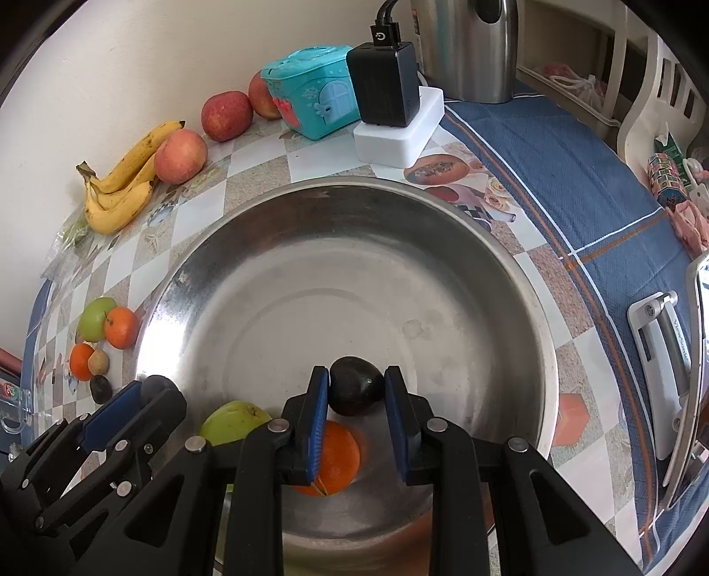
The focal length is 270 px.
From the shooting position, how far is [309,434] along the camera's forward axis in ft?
0.253

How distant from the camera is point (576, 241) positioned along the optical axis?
13.8 centimetres

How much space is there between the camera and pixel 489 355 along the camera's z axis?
0.119 meters

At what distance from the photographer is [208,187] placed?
0.241m

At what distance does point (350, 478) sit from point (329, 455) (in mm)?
15

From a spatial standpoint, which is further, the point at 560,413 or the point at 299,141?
the point at 299,141

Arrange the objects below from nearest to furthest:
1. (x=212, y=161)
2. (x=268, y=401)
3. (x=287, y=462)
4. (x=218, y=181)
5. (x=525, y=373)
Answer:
(x=287, y=462) < (x=525, y=373) < (x=268, y=401) < (x=218, y=181) < (x=212, y=161)

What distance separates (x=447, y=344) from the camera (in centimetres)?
13.2

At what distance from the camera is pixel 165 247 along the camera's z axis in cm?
22.0

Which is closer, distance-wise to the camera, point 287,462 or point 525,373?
point 287,462

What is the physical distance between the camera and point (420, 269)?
0.487 ft

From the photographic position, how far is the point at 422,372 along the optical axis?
13.1 centimetres

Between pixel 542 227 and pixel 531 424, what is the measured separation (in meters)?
0.132

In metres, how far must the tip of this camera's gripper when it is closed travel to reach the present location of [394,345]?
0.027

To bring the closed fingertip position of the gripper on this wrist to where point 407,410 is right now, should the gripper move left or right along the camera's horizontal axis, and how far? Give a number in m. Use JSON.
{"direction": "right", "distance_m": 0.018}

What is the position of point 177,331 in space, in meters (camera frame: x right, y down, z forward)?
(-0.120, 0.018, 0.158)

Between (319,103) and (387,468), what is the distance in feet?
0.915

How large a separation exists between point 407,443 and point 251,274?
0.148 metres

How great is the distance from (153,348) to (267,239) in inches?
4.26

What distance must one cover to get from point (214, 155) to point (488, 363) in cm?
36.7

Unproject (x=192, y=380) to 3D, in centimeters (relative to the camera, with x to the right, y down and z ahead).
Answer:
(-10.8, 5.1, 15.4)

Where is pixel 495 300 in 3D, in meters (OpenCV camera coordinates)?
(0.067, -0.002, 0.116)

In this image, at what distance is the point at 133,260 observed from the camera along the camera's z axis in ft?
0.748

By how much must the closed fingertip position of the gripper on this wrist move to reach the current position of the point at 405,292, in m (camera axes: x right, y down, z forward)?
(0.028, -0.043, 0.019)

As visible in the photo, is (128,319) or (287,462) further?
(128,319)

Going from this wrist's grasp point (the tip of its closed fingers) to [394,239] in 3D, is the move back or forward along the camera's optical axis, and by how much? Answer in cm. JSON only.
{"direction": "forward", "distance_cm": 2.5}

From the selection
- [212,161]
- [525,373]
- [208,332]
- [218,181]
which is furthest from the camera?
[212,161]
